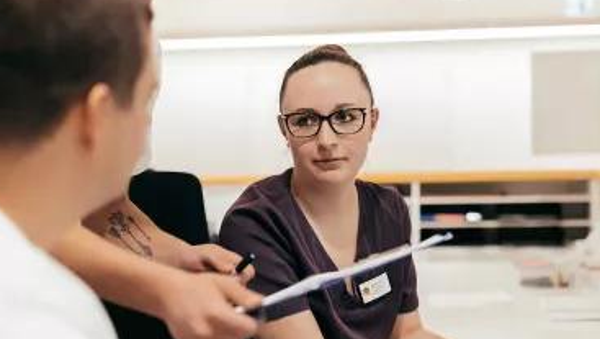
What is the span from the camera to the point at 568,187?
239 inches

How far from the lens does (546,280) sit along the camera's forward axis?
3.30 meters

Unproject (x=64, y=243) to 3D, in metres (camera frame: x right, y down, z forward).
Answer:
(-0.25, 0.08, 0.92)

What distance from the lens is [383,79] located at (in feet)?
22.7

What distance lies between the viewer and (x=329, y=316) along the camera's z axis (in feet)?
4.63

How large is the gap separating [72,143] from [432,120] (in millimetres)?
6428

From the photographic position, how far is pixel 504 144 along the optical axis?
273 inches

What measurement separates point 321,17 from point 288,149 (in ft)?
16.4

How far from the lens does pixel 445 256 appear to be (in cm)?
469

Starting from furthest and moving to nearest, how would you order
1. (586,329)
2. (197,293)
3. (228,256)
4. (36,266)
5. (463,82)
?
(463,82)
(586,329)
(228,256)
(197,293)
(36,266)

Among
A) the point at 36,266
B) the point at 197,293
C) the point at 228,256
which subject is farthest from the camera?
the point at 228,256

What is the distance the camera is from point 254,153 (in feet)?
23.0

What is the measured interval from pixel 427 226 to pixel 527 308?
9.10 ft

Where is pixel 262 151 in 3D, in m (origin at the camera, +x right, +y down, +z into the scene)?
(-0.31, -0.15, 7.02)

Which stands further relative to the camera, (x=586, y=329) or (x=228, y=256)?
(x=586, y=329)

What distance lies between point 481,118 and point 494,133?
6.5 inches

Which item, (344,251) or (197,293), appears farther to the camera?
(344,251)

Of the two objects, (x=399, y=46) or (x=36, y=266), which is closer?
(x=36, y=266)

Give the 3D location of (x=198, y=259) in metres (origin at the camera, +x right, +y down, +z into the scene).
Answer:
(-0.14, 0.12, 1.17)

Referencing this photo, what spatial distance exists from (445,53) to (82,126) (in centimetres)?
648

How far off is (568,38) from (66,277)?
6800mm

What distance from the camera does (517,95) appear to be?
6.88 m

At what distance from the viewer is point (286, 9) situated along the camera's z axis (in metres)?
6.13
